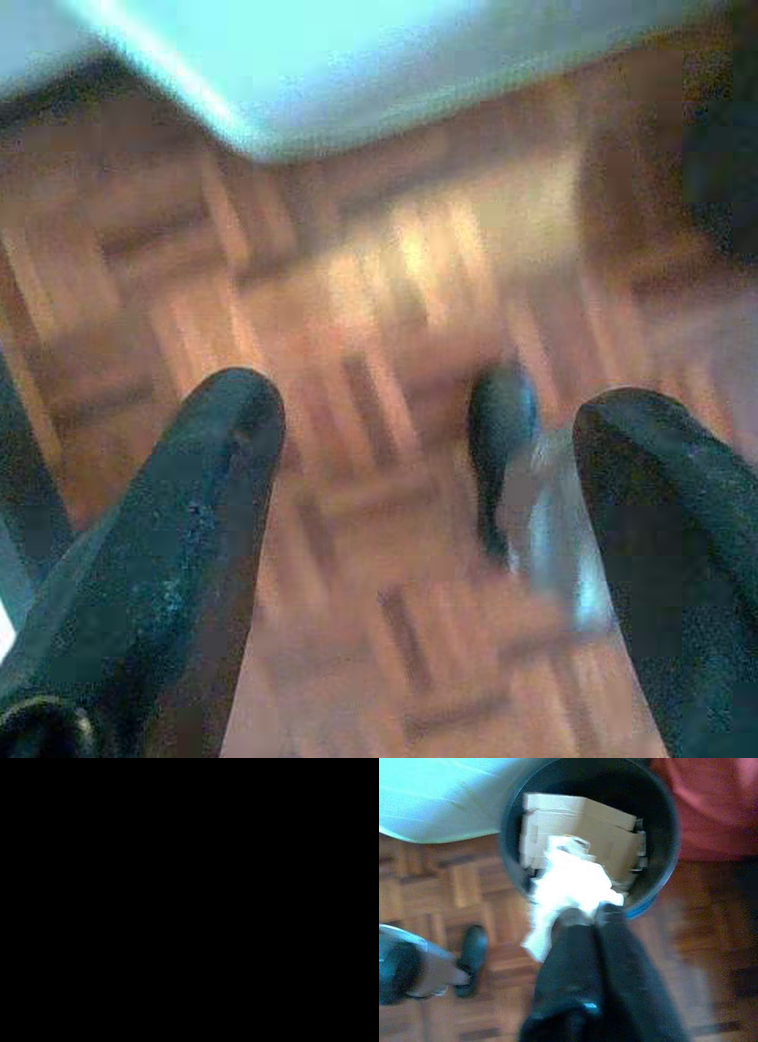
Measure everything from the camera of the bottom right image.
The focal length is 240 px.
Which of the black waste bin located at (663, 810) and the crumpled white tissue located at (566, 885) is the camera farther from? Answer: the black waste bin
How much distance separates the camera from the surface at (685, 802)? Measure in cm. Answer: 41.8 centimetres
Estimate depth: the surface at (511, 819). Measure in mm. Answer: 420 millimetres
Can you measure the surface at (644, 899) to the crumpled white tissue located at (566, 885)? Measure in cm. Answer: 27.9 centimetres
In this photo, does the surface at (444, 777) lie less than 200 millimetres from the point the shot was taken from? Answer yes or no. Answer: no
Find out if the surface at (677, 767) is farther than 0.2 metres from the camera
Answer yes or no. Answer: yes
